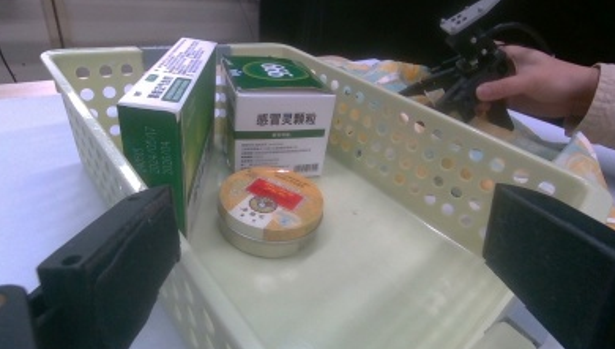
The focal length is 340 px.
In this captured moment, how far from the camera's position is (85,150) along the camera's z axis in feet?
0.721

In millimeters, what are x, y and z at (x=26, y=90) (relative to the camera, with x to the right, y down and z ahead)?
(-333, -99, 394)

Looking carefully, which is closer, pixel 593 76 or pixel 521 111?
pixel 593 76

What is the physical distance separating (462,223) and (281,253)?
13.3 centimetres

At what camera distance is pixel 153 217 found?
3.08 inches

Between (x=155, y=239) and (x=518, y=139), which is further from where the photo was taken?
(x=518, y=139)

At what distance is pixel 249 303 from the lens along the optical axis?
185mm

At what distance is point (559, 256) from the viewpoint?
0.237ft

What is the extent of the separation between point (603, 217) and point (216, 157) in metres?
0.260

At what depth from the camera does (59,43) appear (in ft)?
4.033

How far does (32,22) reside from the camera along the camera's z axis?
1152mm

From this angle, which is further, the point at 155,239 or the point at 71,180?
the point at 71,180

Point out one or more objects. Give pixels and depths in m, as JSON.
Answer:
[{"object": "small round tin", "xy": [270, 209], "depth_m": 0.216}]

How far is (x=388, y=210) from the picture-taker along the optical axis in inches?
10.84

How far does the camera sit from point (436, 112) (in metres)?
0.245

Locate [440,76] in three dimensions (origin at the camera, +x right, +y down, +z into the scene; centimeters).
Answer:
(16.8, -12.3, 43.6)

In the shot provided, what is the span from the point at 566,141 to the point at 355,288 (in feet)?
1.452

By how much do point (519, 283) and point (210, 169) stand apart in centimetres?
24.1
